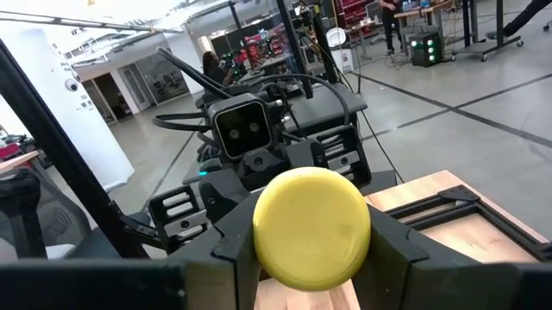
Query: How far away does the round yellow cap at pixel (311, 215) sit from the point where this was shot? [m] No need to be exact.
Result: 0.08 m
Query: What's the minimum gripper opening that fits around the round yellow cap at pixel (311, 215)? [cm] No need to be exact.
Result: 3 cm
